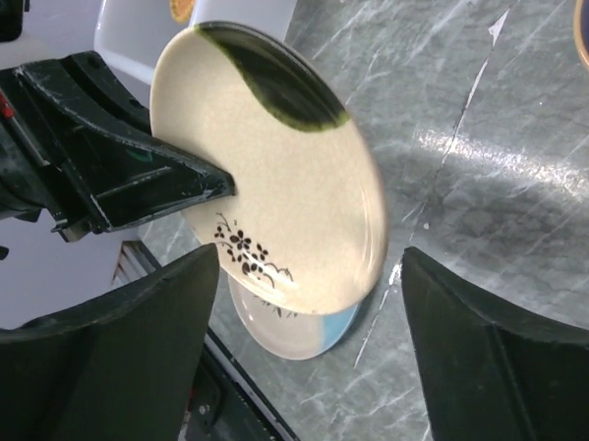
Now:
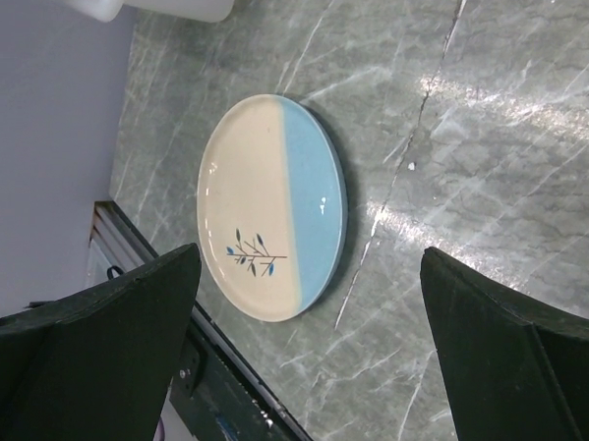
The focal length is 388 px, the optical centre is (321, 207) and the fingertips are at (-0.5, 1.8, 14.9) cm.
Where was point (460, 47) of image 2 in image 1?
[468, 132]
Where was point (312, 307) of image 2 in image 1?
[333, 347]
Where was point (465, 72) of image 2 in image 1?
[472, 151]
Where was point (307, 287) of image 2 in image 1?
[330, 328]
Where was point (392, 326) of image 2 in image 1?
[408, 366]
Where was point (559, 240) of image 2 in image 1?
[550, 293]
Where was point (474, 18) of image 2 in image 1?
[479, 110]
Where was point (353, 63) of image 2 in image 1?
[377, 136]
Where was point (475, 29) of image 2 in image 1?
[480, 119]
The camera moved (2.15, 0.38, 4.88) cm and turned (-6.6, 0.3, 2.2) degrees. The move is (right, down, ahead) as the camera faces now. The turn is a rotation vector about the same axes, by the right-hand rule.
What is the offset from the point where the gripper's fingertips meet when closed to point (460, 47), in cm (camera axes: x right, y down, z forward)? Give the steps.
In image 1: (468, 132)
Lens distortion: small
With the camera's turn undone = (468, 132) rotated by (6.6, -0.3, -2.2) degrees = (466, 79)
Shift in y = 79 - 47 = 32 px
Pixels from centre = 79 - 207 = -128 px
Depth = (focal length × move down - pixels from centre × move ahead) / shift = (388 × 0.38 - (-128) × 4.88) / 32 = (147.44 - (-624.64)) / 32 = 772.08 / 32 = 24.1 cm
Right of the camera ≈ 8.8 cm
Down from the camera ≈ -10.0 cm
From the fingertips = (right, down, depth) - fingertips = (8.8, -10.0, 24.1) - (-0.5, 1.8, 14.9) = (9.3, -11.8, 9.2) cm
Between the fingers? no
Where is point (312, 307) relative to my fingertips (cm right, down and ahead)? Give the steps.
In image 1: (333, 347)
Lens distortion: small
With the camera's turn undone = (333, 347) rotated by (6.6, -0.3, -2.2) degrees = (335, 298)
Shift in x = 335 - 312 = 23 px
Pixels from centre = 335 - 321 = 14 px
Depth = (focal length × move right - pixels from centre × move ahead) / shift = (388 × 2.15 - 14 × 4.88) / 23 = (834.2 - 68.32) / 23 = 765.88 / 23 = 33.3 cm
Right of the camera = (x - centre x) × depth / focal length = (312 - 321) × 33.3 / 388 = -0.8 cm
Down from the camera = (y - centre y) × depth / focal length = (307 - 207) × 33.3 / 388 = 8.6 cm
From the fingertips = (right, down, depth) - fingertips = (-0.8, 8.6, 33.3) - (-0.5, 1.8, 14.9) = (-0.3, 6.8, 18.4) cm
Between the fingers? no
